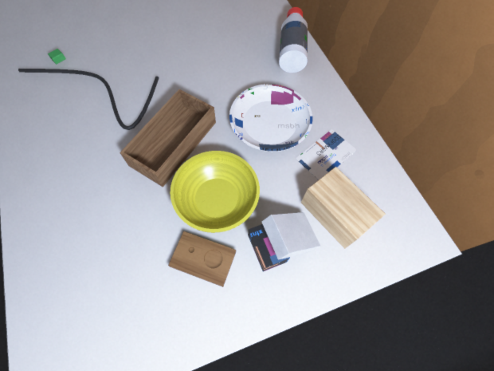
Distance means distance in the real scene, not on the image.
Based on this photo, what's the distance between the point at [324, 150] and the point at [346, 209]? 13.0 centimeters.
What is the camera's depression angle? 65°.
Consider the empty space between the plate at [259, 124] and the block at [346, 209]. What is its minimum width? 7.1 centimeters.
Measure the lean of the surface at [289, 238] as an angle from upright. 51°.
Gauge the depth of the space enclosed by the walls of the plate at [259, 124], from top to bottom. 1.6 centimeters.
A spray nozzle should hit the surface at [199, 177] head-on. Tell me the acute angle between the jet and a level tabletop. 55°.
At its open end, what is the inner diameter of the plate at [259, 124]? 12.7 centimeters.
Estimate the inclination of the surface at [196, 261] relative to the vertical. 90°.
